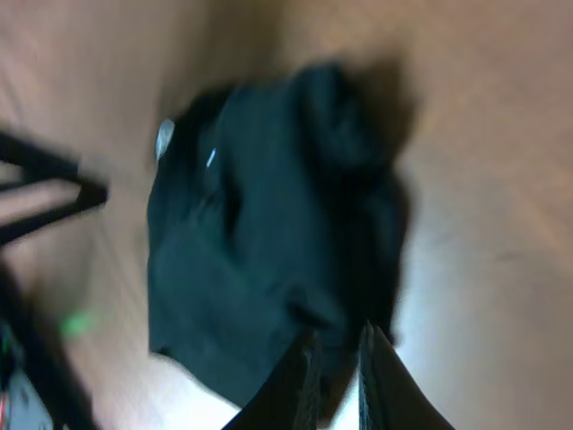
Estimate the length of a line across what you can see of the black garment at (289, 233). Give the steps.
Physical size: about 18.3 cm
Endpoints: (148, 268), (401, 207)
Size in the image = sqrt((401 - 148)^2 + (268 - 207)^2) = 260 px
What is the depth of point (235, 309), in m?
0.240
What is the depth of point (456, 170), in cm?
23.5
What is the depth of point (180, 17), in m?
0.312
